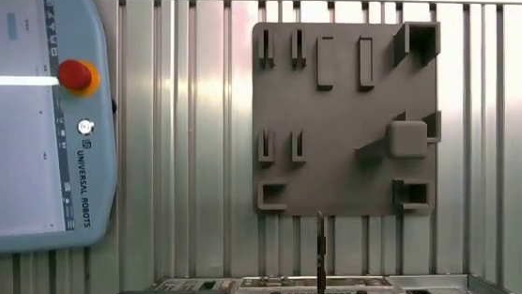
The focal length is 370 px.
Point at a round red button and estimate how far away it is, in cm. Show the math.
Location: (75, 76)
Edge pixels: (75, 60), (75, 89)
Size in the image = 89 - 60 = 29 px
Physical size ~ 2.8 cm
Distance = focal length * physical size / size in the image = 370 * 2.8 / 29 = 35.7 cm
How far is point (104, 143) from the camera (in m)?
0.379
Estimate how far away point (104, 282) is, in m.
0.419
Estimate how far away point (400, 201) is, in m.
0.412
